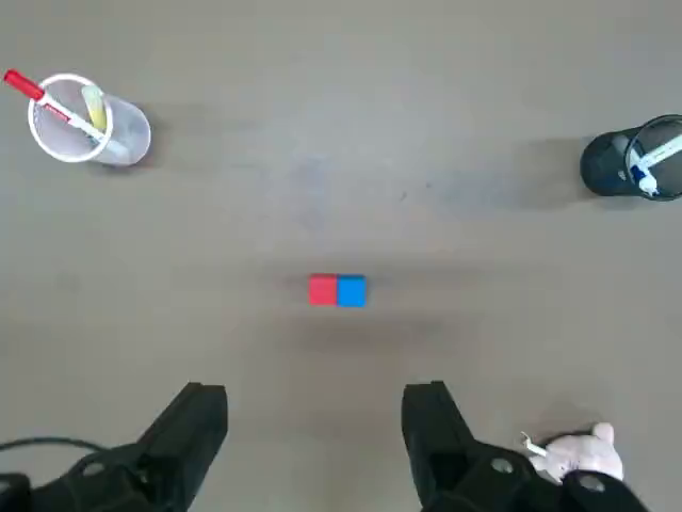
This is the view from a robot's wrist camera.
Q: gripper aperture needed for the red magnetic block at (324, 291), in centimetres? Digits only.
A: 3.5
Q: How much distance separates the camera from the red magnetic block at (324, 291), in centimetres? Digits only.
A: 52.2
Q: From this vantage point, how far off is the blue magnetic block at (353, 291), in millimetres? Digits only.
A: 522
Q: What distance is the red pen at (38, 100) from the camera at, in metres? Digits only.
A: 0.428
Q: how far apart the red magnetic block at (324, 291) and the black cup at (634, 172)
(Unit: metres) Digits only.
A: 0.381
